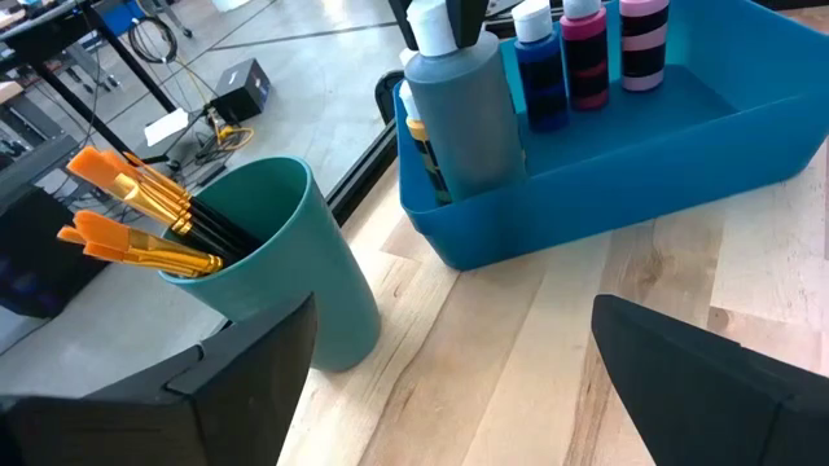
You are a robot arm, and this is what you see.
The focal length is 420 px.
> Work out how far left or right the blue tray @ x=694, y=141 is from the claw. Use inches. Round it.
right by 5
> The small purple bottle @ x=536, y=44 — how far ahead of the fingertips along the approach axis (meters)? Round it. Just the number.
0.25
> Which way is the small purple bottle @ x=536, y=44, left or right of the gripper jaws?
right
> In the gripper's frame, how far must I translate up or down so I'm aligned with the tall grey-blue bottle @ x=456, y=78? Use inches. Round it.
up by 2
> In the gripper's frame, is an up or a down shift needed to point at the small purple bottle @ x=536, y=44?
up
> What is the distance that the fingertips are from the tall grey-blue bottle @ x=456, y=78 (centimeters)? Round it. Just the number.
13
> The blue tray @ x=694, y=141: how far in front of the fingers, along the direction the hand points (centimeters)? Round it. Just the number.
13
